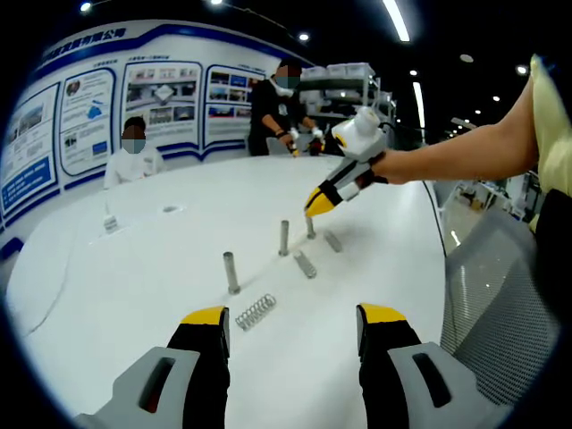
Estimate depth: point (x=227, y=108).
207.9 cm

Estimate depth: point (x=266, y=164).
104.8 cm

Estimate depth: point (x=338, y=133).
27.2 cm

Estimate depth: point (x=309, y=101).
261.7 cm

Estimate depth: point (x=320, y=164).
113.4 cm

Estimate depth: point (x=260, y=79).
221.0 cm

